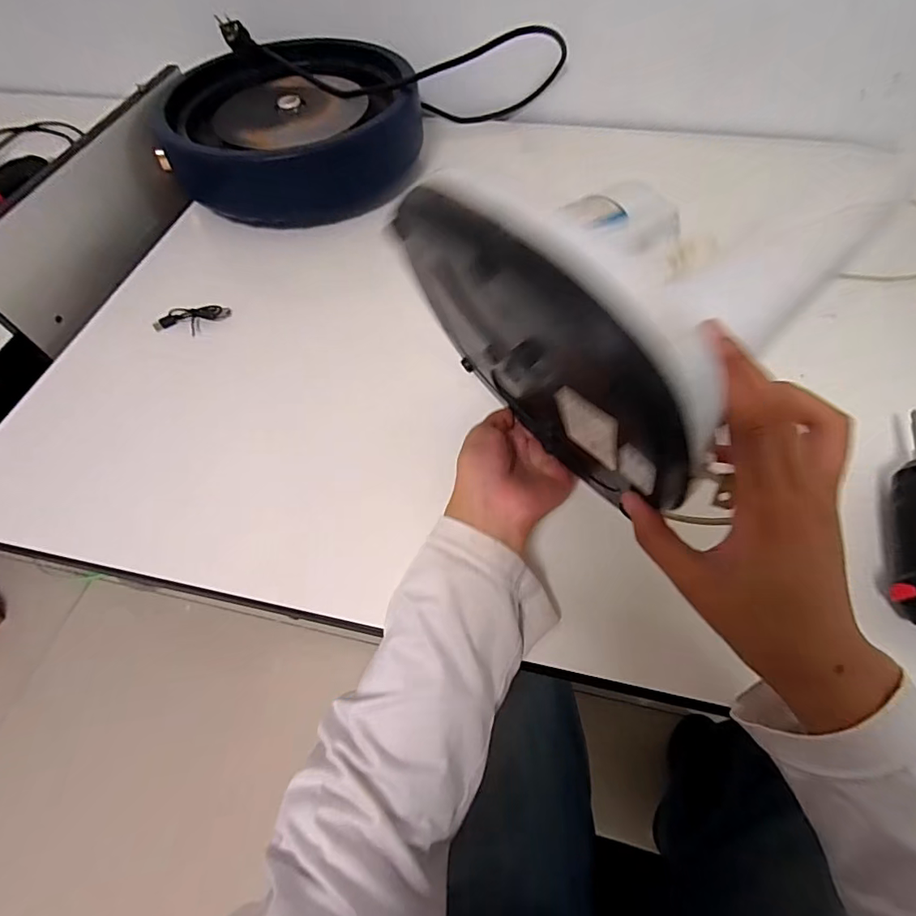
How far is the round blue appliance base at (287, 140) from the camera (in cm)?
59.0
